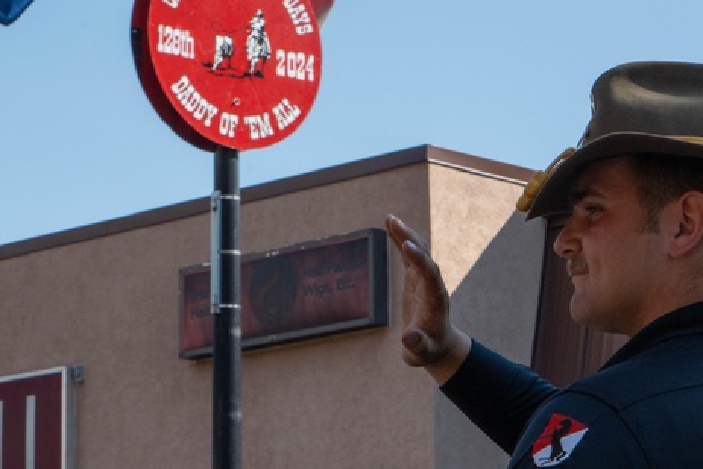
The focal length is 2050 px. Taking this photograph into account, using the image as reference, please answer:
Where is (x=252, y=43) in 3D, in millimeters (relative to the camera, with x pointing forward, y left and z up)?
(11047, 531, 1029)

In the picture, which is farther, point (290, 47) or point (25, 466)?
point (25, 466)

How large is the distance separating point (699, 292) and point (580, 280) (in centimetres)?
18

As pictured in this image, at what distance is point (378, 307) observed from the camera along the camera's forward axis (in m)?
16.7

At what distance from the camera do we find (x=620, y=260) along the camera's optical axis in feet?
9.15

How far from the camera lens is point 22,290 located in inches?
763

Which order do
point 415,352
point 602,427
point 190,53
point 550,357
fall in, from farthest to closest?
point 550,357
point 190,53
point 415,352
point 602,427

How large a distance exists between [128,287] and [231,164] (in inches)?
324

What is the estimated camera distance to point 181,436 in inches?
707

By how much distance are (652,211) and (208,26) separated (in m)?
8.19

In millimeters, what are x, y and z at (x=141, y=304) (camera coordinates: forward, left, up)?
(18436, 1888, -630)

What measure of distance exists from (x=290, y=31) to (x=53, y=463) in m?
8.42

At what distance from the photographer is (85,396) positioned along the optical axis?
1873 centimetres

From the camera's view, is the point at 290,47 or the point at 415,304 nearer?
the point at 415,304

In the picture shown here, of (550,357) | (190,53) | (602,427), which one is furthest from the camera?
(550,357)

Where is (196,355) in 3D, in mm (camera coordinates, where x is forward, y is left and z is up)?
(17763, 1343, -1055)

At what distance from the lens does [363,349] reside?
1694 centimetres

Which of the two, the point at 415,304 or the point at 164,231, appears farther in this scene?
the point at 164,231

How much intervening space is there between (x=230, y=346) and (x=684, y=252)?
7305mm

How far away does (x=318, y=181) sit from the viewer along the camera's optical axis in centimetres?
1728

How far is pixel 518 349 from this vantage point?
57.0 feet

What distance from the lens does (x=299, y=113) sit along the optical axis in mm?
11090

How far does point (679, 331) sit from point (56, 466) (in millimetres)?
16323
